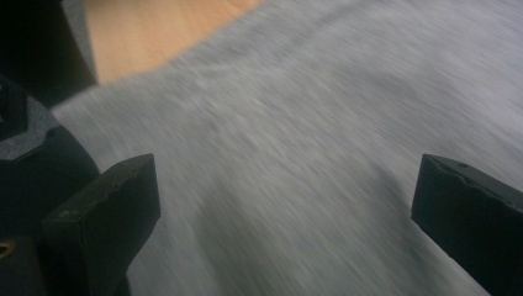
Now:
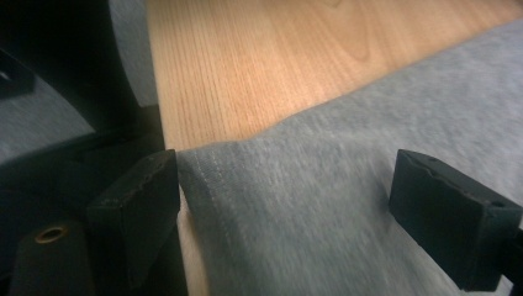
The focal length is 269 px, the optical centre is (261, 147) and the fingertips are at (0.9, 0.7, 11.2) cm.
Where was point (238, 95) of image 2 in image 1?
[153, 45]
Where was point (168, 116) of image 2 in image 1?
[103, 74]
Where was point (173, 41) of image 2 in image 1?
[104, 18]
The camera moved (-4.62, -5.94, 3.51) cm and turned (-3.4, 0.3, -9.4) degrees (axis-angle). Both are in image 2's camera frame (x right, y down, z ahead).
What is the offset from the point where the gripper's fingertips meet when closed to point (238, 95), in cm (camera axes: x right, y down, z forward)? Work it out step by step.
In image 1: (153, 45)
Lens distortion: small
With the camera's turn undone = (153, 45) rotated by (3.4, -0.3, 9.4) degrees = (168, 9)
Disparity in y = 9 − 95 = -86 px
Pixels from centre = 9 − 147 = -138 px
Depth = (focal length × move down − pixels from centre × move ahead) / disparity = (269 × (-5.94) − (-138) × 3.51) / (-86) = (-1597.86 − (-484.38)) / (-86) = -1113.48 / (-86) = 12.9 cm
Right of the camera = (x − centre x) × depth / focal length = (238 − 261) × 12.9 / 269 = -1.1 cm
Down from the camera = (y − centre y) × depth / focal length = (95 − 147) × 12.9 / 269 = -2.5 cm
Offset = (right, down, depth) − fingertips = (-1.1, -2.5, 12.9) − (0.9, 0.7, 11.2) = (-2.0, -3.2, 1.7) cm
Is that point where the fingertips would close? no
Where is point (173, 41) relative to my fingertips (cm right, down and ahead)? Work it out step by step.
In image 1: (104, 18)
Lens distortion: small
With the camera's turn undone = (104, 18) rotated by (3.4, -0.3, 9.4) degrees = (122, -28)
Disparity in y = -28 − 41 = -69 px
Pixels from centre = -28 − 147 = -175 px
Depth = (focal length × move down − pixels from centre × move ahead) / disparity = (269 × (-5.94) − (-175) × 3.51) / (-69) = (-1597.86 − (-614.25)) / (-69) = -983.61 / (-69) = 14.3 cm
Right of the camera = (x − centre x) × depth / focal length = (173 − 261) × 14.3 / 269 = -4.7 cm
Down from the camera = (y − centre y) × depth / focal length = (41 − 147) × 14.3 / 269 = -5.6 cm
Offset = (right, down, depth) − fingertips = (-4.7, -5.6, 14.3) − (0.9, 0.7, 11.2) = (-5.6, -6.3, 3.1) cm
Is that point where the fingertips would close? no
